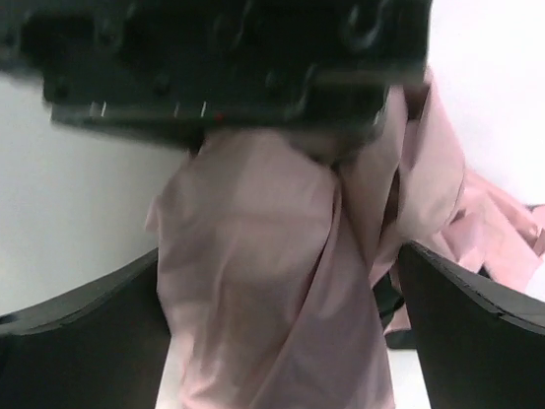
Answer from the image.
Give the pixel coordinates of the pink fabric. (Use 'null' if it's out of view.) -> 279,302
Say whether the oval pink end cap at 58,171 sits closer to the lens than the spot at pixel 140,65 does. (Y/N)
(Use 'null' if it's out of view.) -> null
